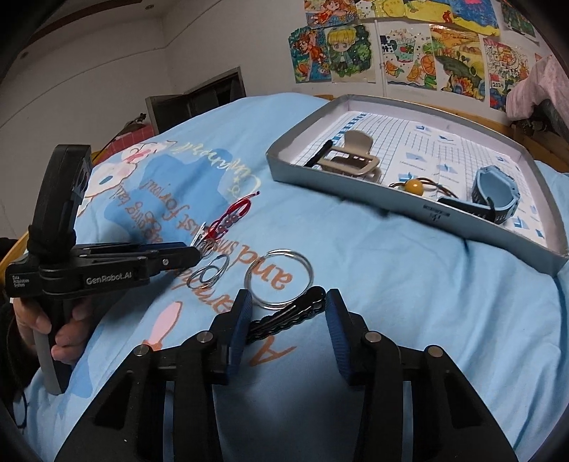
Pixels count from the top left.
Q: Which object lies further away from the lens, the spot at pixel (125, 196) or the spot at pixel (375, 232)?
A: the spot at pixel (125, 196)
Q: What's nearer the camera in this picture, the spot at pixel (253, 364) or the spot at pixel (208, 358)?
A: the spot at pixel (208, 358)
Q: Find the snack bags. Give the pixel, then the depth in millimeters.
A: no snack bags in this image
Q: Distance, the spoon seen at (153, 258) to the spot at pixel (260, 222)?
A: spoon not found
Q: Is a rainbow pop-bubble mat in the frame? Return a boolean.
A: false
